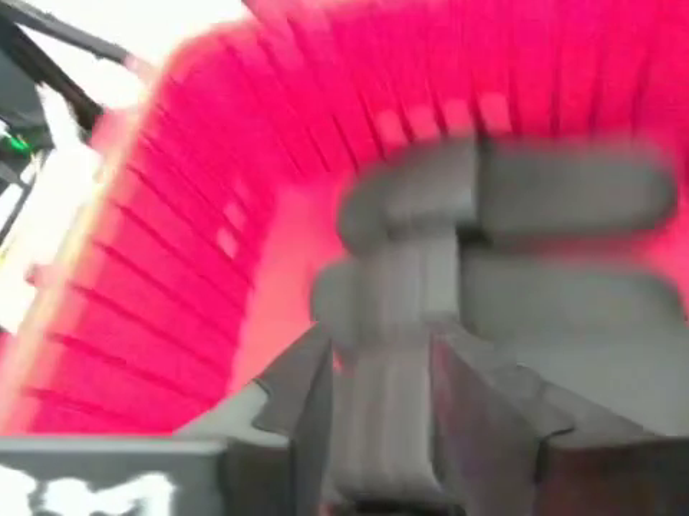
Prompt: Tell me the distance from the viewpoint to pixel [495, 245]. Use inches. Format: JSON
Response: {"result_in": 15.1}

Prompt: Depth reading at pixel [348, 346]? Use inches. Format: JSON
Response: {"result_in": 15.2}

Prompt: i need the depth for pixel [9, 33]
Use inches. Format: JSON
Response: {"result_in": 22.1}

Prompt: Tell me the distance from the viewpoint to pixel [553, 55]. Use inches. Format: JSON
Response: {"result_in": 13.4}

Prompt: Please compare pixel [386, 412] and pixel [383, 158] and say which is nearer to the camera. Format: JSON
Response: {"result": "pixel [386, 412]"}

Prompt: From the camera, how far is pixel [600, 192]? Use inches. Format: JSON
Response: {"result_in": 14.8}

